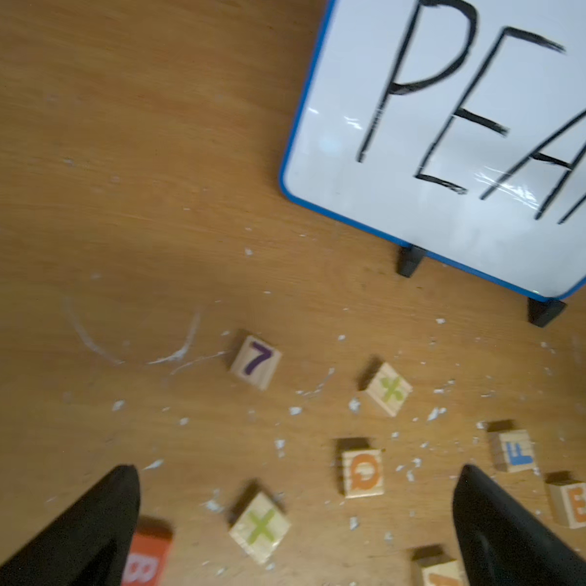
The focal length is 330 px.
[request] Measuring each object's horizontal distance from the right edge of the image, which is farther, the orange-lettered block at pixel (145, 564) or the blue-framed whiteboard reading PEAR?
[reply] The orange-lettered block.
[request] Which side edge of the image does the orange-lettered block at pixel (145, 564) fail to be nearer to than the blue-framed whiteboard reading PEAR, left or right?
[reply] Right.
